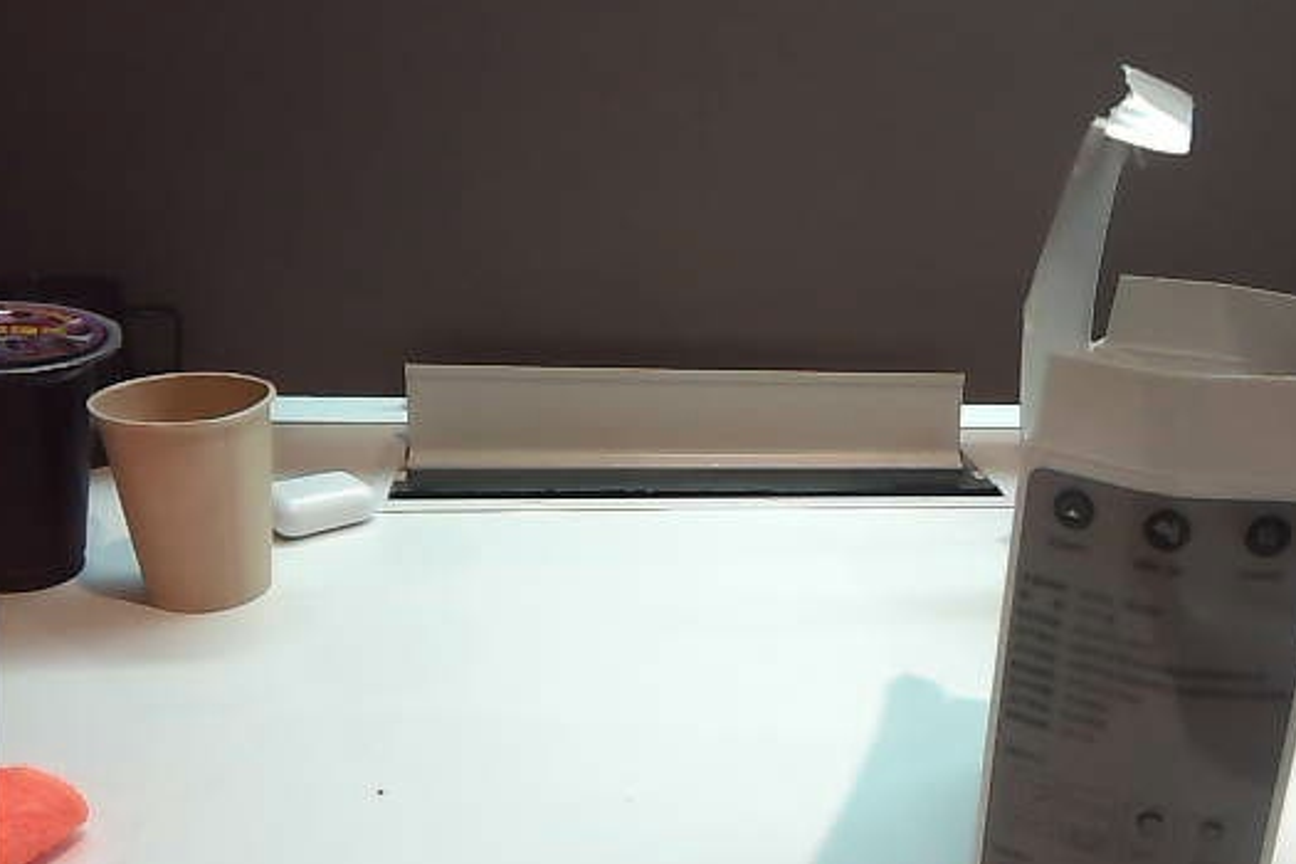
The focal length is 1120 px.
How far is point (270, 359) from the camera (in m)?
0.72
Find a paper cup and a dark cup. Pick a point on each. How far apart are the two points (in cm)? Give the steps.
Paper cup: pixel (193, 490), depth: about 48.4 cm
Dark cup: pixel (38, 433), depth: about 48.3 cm
Gap across the image: about 7.1 cm
Depth gap = 48.4 - 48.3 = 0.1 cm
Straight-line distance = sqrt(gap across the image^2 + depth gap^2) = sqrt(7.1^2 + 0.1^2) = 7.1 cm
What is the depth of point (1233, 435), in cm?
26.2
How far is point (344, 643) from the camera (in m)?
0.49
